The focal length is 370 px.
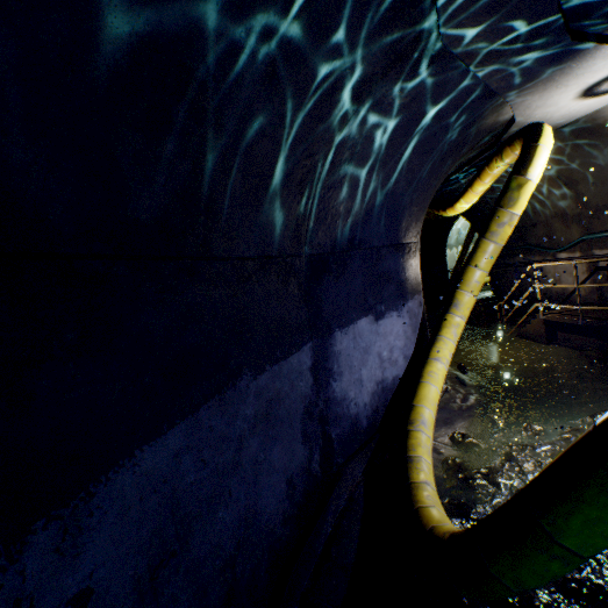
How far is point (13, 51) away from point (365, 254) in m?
4.37

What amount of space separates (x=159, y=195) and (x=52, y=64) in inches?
28.3

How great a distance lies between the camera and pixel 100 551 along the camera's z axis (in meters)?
1.45

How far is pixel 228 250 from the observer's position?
9.20 feet

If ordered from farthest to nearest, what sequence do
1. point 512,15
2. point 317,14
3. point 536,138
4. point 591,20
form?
point 536,138, point 591,20, point 512,15, point 317,14

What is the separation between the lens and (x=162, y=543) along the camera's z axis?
1.77 meters

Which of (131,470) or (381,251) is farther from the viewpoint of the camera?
(381,251)

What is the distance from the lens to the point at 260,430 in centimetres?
300

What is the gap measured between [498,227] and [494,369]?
423 centimetres

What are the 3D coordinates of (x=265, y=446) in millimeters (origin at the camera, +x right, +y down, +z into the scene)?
(-311, 1185, 3022)

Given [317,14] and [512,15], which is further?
[512,15]

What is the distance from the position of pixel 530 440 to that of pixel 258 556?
4.13 m

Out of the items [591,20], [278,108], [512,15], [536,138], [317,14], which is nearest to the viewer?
[317,14]

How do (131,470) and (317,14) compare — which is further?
(317,14)

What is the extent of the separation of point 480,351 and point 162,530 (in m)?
10.2

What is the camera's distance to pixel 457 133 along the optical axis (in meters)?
5.41

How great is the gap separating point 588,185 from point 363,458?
7.94 meters

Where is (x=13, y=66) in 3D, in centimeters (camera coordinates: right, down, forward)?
(-86, -70, 119)

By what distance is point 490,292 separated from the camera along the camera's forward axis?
14.7 meters

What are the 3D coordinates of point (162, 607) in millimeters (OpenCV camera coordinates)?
(-656, 1413, 1693)

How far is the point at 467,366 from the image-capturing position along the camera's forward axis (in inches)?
343

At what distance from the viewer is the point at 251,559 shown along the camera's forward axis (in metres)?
2.53

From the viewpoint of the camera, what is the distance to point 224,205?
2.66m
